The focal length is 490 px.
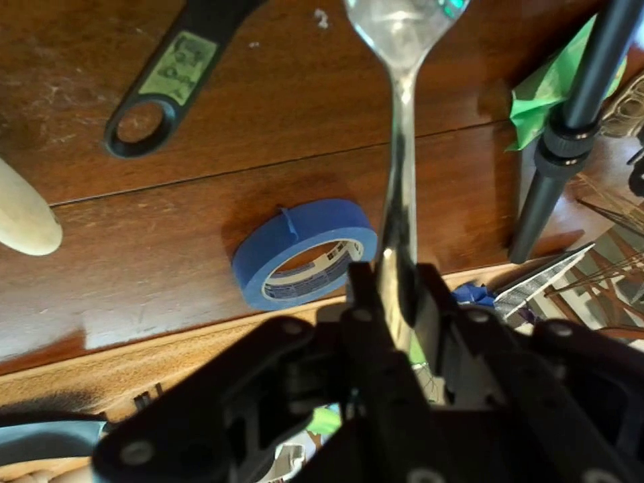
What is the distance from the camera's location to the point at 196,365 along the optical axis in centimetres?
46.7

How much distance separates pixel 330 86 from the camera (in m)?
0.250

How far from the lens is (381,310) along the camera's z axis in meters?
0.133

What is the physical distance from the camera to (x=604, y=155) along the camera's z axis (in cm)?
49.9

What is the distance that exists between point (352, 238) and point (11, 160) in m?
0.212

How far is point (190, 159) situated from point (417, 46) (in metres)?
0.136

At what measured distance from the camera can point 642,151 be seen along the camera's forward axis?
0.418 meters

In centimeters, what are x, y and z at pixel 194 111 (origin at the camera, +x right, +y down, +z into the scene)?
(-5.9, -6.0, 22.4)

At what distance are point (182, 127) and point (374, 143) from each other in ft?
0.418

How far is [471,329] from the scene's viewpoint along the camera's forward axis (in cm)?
12.3

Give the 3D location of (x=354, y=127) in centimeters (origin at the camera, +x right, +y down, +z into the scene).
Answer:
(1.9, -6.6, 28.7)

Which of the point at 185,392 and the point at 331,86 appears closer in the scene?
the point at 185,392

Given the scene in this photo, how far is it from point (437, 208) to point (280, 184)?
18.6 cm

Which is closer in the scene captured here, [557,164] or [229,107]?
[229,107]

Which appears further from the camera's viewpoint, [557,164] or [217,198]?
[557,164]

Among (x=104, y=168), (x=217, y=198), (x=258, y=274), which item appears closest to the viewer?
(x=104, y=168)

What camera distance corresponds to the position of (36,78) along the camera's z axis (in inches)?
6.98

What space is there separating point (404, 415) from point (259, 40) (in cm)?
17.3

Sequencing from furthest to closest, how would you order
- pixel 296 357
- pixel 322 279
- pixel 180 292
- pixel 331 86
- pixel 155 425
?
pixel 322 279
pixel 180 292
pixel 331 86
pixel 296 357
pixel 155 425

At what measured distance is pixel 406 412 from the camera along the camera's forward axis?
0.085 meters

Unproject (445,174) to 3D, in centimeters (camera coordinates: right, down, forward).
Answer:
(9.6, -5.2, 38.7)

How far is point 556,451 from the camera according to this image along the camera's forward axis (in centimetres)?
7.6

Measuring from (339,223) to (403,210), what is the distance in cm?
16.8
